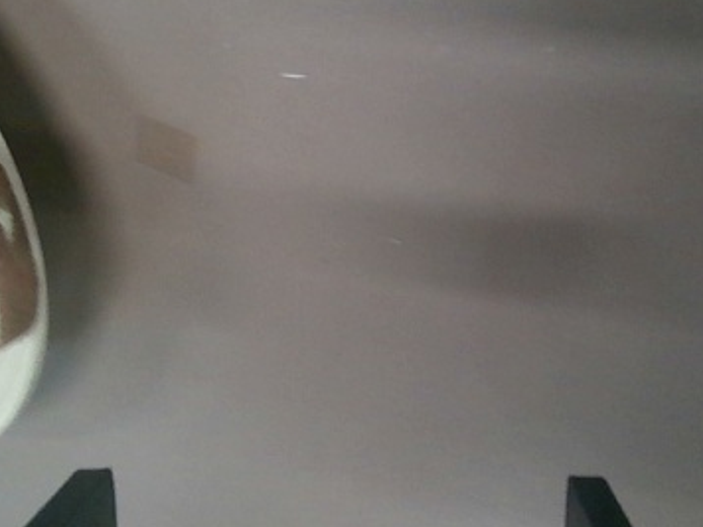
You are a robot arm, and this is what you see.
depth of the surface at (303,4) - 11.0 inches
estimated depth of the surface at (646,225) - 10.6 inches
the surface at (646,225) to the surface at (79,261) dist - 10.3 inches
